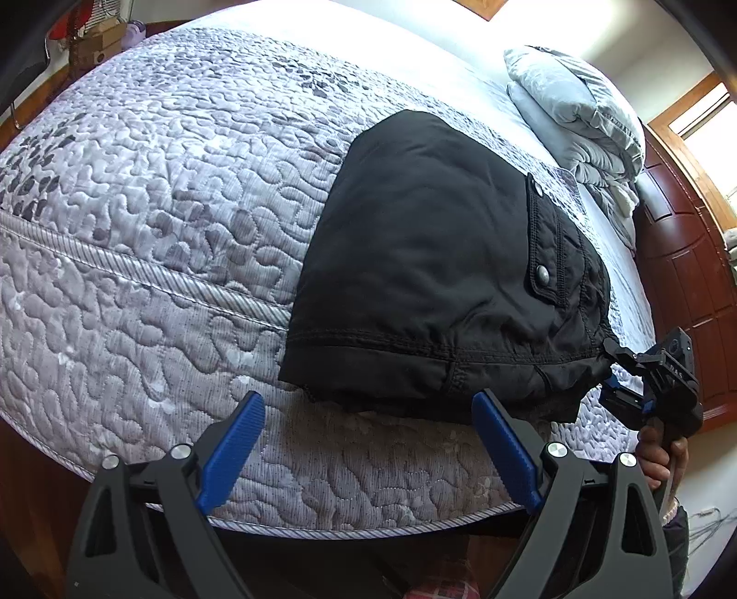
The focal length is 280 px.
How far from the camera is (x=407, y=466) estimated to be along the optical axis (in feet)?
0.64

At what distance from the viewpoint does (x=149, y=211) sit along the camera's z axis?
0.17m

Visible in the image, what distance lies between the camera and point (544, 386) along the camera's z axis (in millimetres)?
174

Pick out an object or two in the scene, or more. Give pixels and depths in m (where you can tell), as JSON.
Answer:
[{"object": "grey quilted bed", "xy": [161, 208], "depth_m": 0.176}, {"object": "dark wood headboard", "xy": [691, 277]}]

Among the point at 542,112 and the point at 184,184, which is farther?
the point at 542,112

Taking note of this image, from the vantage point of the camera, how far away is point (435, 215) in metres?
0.17

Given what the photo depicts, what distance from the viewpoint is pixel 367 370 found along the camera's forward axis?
0.14 meters

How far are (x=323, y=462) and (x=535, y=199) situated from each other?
0.28 meters

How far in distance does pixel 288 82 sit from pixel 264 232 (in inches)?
12.61

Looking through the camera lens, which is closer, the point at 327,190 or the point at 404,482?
the point at 404,482

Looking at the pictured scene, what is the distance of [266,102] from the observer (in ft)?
0.90

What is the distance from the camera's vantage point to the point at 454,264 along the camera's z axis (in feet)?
0.52

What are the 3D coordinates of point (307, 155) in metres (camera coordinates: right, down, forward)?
(-0.065, -0.167, 0.264)

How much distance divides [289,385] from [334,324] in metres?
0.07

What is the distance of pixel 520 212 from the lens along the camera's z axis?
20.1 cm

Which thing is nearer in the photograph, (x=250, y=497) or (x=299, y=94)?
(x=250, y=497)

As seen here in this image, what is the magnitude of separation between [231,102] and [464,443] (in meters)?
0.46

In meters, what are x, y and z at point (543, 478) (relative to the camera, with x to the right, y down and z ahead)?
(0.052, 0.049, 0.061)
